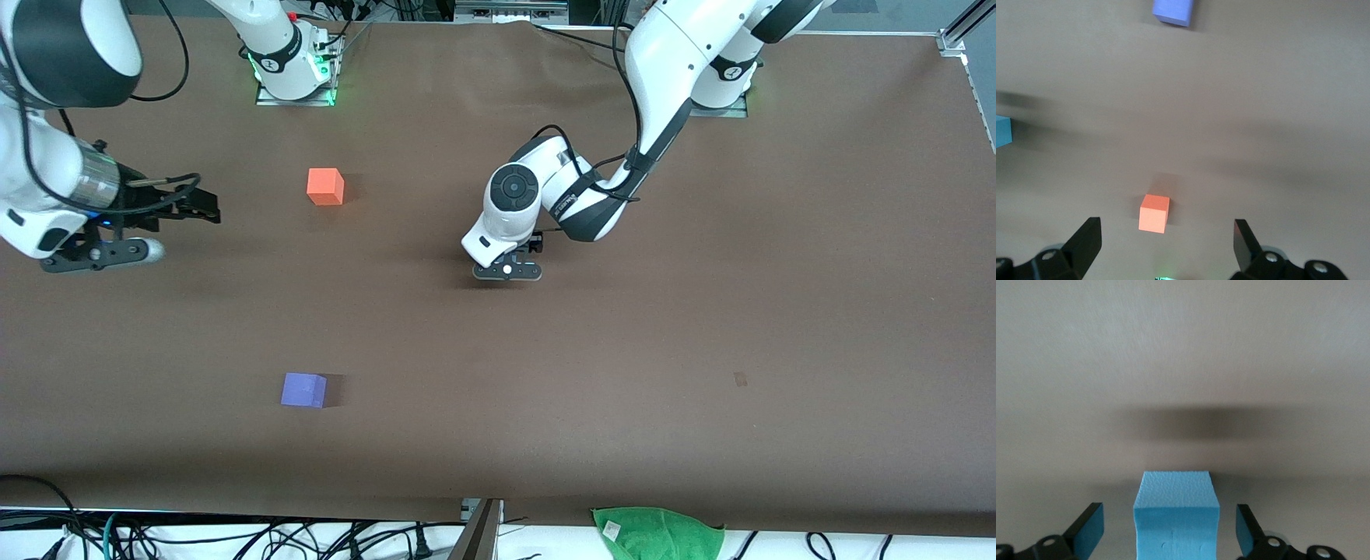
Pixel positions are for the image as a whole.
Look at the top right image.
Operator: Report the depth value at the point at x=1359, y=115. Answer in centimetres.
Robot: Roughly 47.2 centimetres from the viewpoint.
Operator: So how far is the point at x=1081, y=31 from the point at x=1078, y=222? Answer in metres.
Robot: Estimated: 0.476 metres.
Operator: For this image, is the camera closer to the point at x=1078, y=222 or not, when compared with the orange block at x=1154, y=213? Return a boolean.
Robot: False
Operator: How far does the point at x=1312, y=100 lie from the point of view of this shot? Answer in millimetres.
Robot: Roughly 470 millimetres from the viewpoint.
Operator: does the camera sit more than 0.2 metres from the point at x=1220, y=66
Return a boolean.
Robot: True
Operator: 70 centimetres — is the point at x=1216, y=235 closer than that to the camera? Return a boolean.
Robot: True
